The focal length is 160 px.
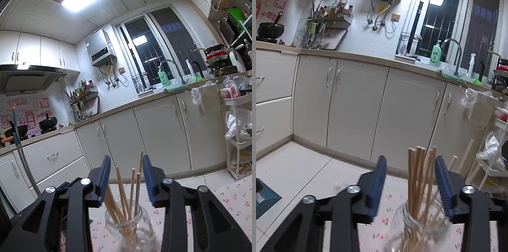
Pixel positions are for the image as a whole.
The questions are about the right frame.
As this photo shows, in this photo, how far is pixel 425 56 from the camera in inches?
56.69

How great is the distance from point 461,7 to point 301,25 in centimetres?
181.5

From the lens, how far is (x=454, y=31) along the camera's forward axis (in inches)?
51.64

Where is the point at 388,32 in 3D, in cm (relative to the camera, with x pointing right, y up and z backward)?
(2.7, 92.7, -134.5)

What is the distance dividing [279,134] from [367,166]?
0.767m

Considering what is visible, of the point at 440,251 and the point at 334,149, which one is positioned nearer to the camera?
the point at 440,251

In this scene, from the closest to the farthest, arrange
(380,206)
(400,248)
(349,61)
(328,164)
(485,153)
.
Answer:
(400,248) < (380,206) < (485,153) < (349,61) < (328,164)

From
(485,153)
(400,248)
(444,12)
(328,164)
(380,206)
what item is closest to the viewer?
(400,248)

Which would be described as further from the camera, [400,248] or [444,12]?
[444,12]

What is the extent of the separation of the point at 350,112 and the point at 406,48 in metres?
0.919

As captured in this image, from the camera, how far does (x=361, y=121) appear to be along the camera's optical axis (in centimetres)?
105.8

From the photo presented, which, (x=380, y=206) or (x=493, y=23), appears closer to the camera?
(x=380, y=206)

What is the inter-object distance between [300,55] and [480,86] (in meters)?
1.326

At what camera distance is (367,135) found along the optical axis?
42.48 inches

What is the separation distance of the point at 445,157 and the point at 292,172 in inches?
41.70

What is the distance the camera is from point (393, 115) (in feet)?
3.277

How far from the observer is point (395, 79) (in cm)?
93.4

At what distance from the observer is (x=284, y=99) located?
3.357 feet

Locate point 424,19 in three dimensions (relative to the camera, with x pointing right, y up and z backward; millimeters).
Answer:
(409, 1155, -1339)

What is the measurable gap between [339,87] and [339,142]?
403 mm

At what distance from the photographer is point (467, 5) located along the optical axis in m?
1.169

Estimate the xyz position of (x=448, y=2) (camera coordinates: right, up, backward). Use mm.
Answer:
(679, 1414, -1237)

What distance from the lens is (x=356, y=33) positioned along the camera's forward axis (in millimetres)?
1390
